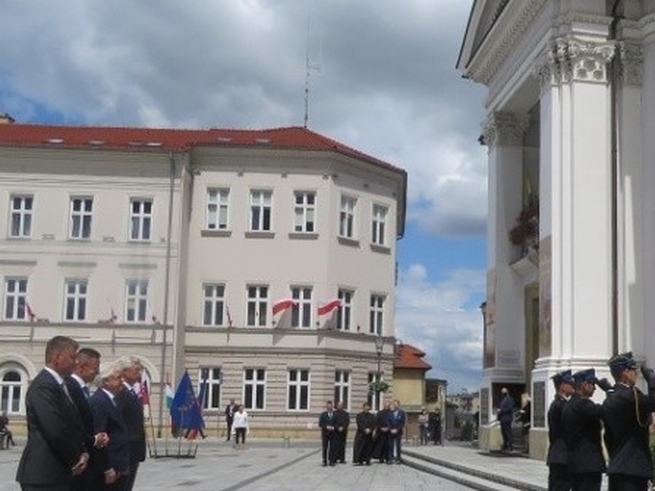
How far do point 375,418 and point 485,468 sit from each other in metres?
6.19

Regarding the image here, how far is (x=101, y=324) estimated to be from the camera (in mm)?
41804

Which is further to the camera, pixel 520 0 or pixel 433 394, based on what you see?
pixel 433 394

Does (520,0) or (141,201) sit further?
(141,201)

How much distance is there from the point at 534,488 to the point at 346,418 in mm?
10740

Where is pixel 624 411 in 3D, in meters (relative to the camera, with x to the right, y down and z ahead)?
(2.43, 1.35, 6.51)

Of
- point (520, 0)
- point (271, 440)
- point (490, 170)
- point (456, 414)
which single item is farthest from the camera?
point (456, 414)

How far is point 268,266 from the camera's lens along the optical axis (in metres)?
42.9

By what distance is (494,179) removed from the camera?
1104 inches

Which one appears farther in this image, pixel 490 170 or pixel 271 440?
pixel 271 440

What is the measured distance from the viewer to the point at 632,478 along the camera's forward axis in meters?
6.30

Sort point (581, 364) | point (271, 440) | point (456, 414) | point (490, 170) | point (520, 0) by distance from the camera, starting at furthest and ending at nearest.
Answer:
point (456, 414) > point (271, 440) > point (490, 170) > point (520, 0) > point (581, 364)

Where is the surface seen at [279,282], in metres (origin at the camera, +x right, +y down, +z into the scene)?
(-2.37, 1.89, 42.67)

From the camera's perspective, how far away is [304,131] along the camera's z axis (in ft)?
157

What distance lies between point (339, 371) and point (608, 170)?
934 inches

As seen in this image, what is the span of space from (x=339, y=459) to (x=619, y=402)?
17722 millimetres

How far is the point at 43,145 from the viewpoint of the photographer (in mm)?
43288

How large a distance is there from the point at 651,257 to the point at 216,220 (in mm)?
27244

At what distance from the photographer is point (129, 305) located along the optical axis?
4225cm

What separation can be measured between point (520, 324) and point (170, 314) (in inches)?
810

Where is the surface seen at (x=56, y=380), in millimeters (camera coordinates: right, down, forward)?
(-1923, 979, 6203)

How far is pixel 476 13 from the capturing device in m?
28.1

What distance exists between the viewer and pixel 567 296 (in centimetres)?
2045
